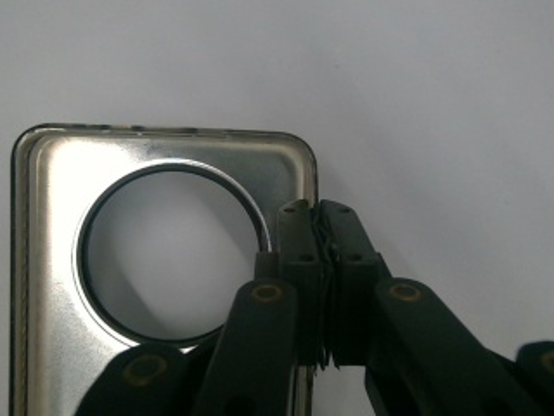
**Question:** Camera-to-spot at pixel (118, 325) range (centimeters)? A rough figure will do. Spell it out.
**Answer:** Ten centimetres

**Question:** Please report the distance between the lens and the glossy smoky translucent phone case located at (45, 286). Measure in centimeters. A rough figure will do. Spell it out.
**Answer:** Ten centimetres

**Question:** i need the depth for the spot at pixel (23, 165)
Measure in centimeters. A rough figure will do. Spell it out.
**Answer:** Ten centimetres

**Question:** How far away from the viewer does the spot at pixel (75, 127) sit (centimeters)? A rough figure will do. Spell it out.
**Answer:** Twelve centimetres

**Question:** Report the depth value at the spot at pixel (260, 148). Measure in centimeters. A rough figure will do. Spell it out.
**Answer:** Eleven centimetres

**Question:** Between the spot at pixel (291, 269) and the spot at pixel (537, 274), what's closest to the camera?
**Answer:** The spot at pixel (291, 269)

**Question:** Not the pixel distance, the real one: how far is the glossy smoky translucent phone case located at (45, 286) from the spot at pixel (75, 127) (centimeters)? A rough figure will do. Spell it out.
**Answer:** Five centimetres

